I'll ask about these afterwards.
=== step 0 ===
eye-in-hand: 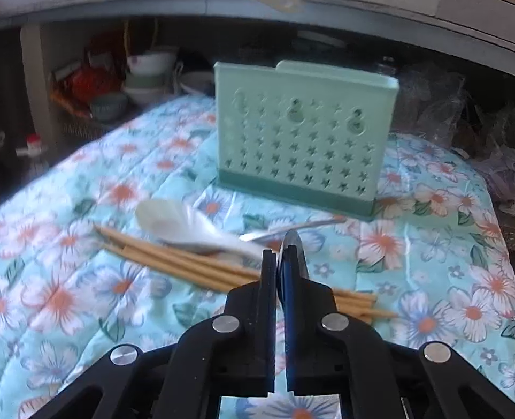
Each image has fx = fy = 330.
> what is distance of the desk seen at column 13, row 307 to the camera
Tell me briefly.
202 mm from the camera.
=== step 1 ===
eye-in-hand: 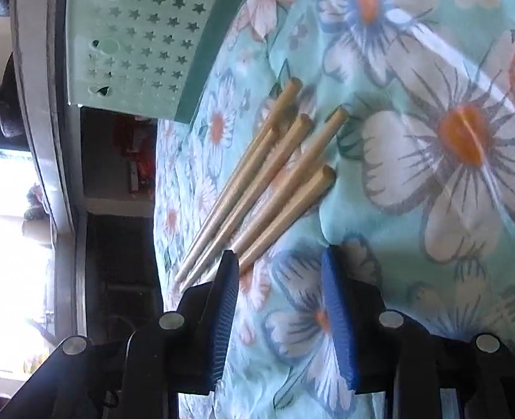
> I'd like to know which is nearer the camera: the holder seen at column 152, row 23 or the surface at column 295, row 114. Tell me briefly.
Closer: the surface at column 295, row 114
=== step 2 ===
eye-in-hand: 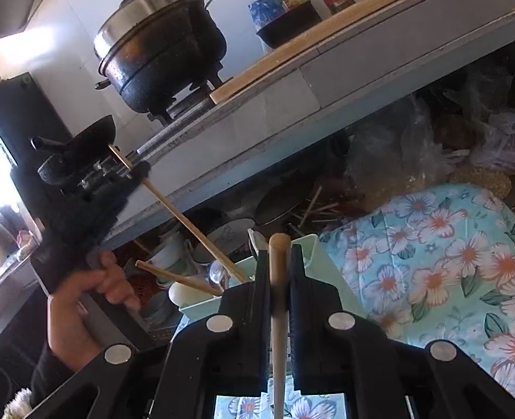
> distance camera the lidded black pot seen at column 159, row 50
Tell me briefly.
About 559 mm from the camera.
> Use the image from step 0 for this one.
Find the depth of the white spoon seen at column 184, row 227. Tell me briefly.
I'd estimate 310 mm.
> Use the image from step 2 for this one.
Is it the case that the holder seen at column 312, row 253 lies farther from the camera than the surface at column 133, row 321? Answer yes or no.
yes
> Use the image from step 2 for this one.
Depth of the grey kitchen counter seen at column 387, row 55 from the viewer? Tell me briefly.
Looks like 318 mm.
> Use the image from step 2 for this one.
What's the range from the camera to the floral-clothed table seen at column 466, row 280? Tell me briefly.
That's 307 mm.
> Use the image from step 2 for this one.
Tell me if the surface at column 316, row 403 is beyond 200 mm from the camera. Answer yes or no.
yes
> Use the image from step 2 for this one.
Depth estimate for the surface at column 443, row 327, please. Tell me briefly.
Somewhere near 286 mm.
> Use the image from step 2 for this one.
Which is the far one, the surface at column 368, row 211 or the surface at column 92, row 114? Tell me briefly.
It's the surface at column 92, row 114.
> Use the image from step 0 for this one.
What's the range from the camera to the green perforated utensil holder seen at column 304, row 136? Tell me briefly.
Depth: 318 mm.
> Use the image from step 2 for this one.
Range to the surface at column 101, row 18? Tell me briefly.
913 mm.
